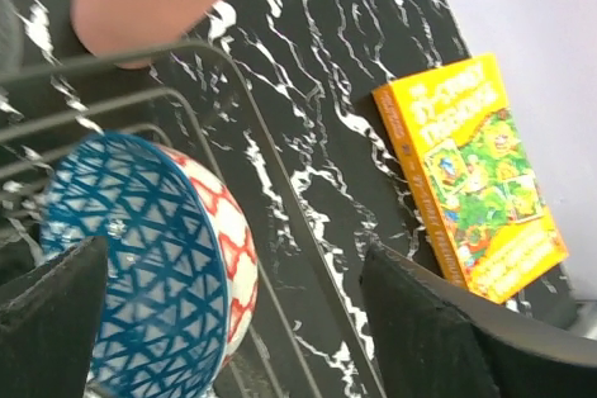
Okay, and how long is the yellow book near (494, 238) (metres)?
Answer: 0.197 meters
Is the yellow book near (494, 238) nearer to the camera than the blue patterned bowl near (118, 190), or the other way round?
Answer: the blue patterned bowl
